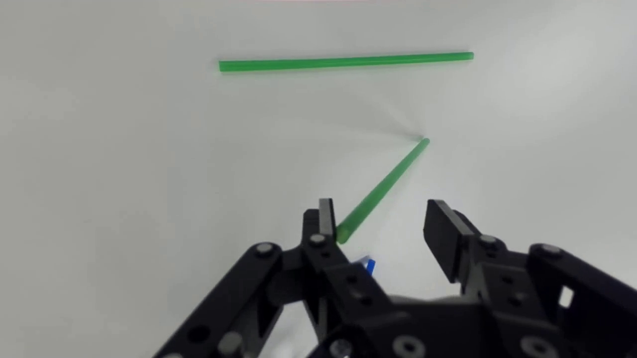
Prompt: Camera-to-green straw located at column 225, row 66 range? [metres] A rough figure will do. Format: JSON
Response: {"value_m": 0.28}

